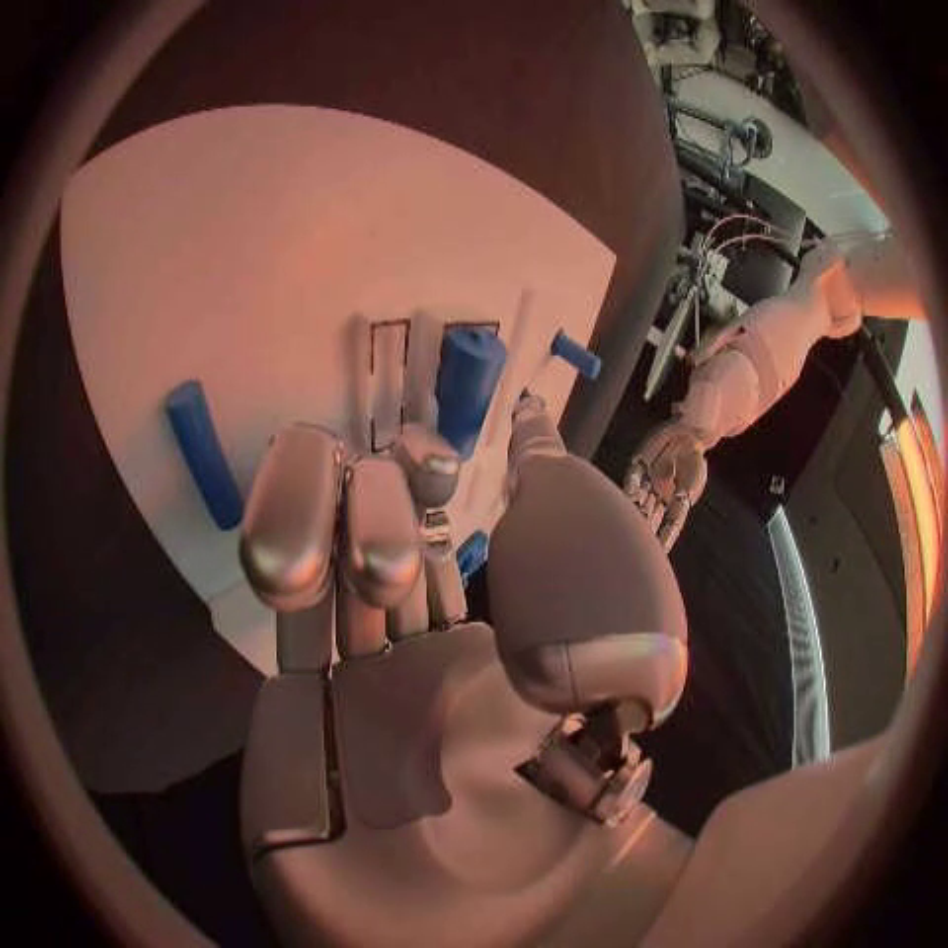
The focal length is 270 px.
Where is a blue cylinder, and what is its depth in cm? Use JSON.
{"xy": [467, 386], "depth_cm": 12.6}
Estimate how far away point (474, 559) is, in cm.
32.3
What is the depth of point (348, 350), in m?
0.11
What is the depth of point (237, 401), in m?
0.08
